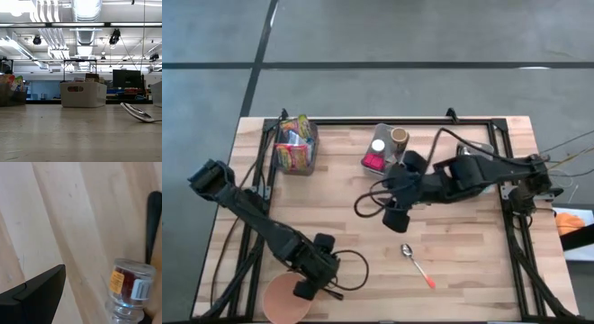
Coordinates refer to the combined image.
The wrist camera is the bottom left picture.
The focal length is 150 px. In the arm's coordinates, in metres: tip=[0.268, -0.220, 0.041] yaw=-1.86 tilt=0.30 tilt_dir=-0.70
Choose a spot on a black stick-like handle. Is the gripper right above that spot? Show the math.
Black stick-like handle: at (153, 220)
Going straight down, the gripper lands at: (105, 257)
Error right in the picture ≈ 0.054 m
Error up in the picture ≈ 0.041 m
Picture right, in the arm's axes = (cos(yaw), sin(yaw)) = (cos(-1.86), sin(-1.86)) = (-0.285, -0.958)
Picture up, in the arm's axes = (-sin(yaw), cos(yaw)) = (0.958, -0.285)
Move = error right × picture right + error up × picture up = 0.054 × (-0.285, -0.958) + 0.041 × (0.958, -0.285) = (0.024, -0.063) m
New position = tip + move = (0.268, -0.220) + (0.024, -0.063) = (0.292, -0.283) m
Distance to move = √(0.024² + (-0.063)²) = 0.067 m
Lined up (within 0.02 m)? 0.067 ≥ 0.02, so no
